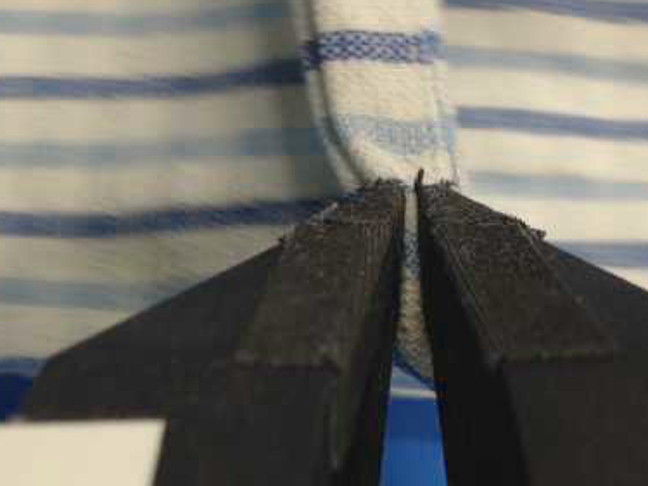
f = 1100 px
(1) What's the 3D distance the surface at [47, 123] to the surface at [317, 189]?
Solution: 2.0 inches
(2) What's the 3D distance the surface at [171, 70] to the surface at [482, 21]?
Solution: 2.5 inches
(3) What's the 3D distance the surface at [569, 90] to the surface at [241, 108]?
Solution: 2.5 inches
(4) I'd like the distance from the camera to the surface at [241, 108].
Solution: 7.9 inches
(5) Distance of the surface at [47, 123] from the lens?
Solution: 8.0 inches
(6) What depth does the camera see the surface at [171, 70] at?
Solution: 8.1 inches
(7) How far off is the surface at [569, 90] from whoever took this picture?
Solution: 8.4 inches
